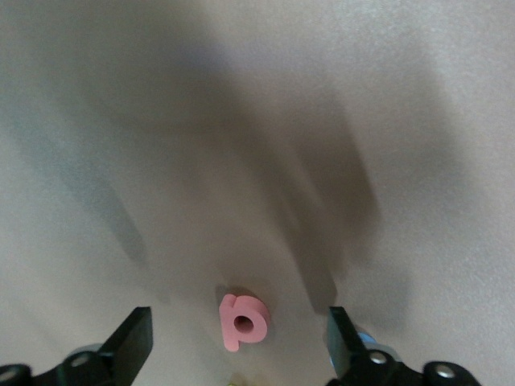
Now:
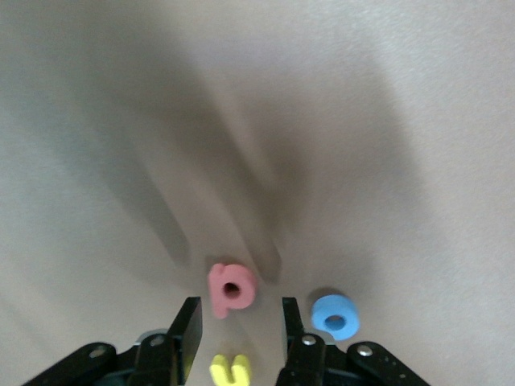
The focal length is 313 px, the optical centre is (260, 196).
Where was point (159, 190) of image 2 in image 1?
[168, 218]
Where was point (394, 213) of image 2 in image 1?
[424, 249]
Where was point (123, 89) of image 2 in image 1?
[129, 113]
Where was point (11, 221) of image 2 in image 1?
[21, 244]
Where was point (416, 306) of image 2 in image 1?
[448, 350]
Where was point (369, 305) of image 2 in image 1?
[394, 345]
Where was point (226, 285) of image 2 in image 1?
[238, 317]
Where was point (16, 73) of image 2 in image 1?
[23, 97]
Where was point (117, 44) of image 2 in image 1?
[122, 67]
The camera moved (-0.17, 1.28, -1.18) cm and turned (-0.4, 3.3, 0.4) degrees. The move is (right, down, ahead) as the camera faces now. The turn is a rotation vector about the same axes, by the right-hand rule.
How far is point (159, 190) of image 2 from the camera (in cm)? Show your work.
In image 1: (168, 218)
Lens distortion: small
Without the rotation = (168, 218) rotated by (0.4, -3.3, -0.4) degrees = (148, 217)
Shift in y = 217 - 190 = 27 px
Pixels from centre = 217 - 196 = 21 px
Depth = (focal length * move down - pixels from centre * move ahead) / shift = (313 * 1.28 - 21 * (-1.18)) / 27 = (400.64 - (-24.78)) / 27 = 425.42 / 27 = 15.8 cm
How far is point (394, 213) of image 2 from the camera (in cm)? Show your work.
In image 1: (424, 249)
Lens distortion: small
Without the rotation = (424, 249) rotated by (0.4, -3.3, -0.4) degrees = (402, 244)
Shift in y = 244 - 213 = 31 px
Pixels from centre = 244 - 196 = 48 px
Depth = (focal length * move down - pixels from centre * move ahead) / shift = (313 * 1.28 - 48 * (-1.18)) / 31 = (400.64 - (-56.64)) / 31 = 457.28 / 31 = 14.8 cm
